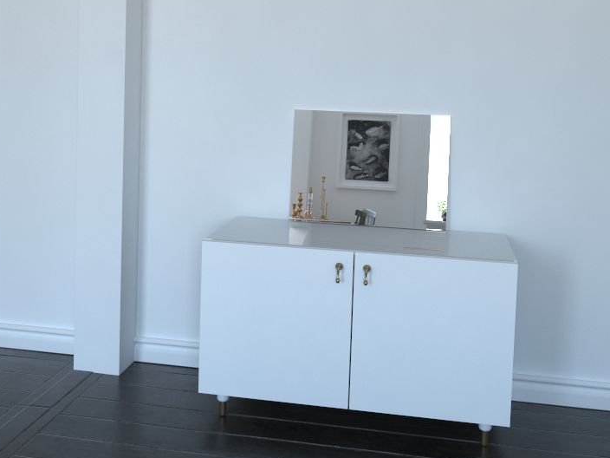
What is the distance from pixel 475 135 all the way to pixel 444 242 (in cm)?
536

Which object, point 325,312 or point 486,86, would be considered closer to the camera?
point 325,312

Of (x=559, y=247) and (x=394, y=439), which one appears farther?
(x=559, y=247)

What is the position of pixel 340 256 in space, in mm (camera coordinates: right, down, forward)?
(137, 101, 2950)

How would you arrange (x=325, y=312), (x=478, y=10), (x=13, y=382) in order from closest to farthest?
(x=325, y=312) < (x=478, y=10) < (x=13, y=382)

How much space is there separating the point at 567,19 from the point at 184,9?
1.70 metres

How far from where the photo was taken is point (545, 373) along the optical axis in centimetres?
347

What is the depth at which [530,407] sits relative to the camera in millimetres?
3442

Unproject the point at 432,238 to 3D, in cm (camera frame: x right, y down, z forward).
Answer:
(141, 10, 857)

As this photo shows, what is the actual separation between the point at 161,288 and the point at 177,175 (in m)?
0.55

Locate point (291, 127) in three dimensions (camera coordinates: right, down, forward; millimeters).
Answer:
(-61, -459, 3455)

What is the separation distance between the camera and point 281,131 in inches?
136

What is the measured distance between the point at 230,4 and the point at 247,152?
683mm

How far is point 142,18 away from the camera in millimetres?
3473

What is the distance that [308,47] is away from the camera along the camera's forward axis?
3.37 m

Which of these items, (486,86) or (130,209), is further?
(130,209)

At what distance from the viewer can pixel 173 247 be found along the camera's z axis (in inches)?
144

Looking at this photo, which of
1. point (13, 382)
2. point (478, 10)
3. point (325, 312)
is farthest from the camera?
point (13, 382)

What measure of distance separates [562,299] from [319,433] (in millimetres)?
1200

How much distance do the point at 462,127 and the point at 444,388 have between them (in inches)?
43.4

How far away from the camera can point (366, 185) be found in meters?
3.41

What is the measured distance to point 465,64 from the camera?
3.27 meters

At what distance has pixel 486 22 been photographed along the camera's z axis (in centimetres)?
323
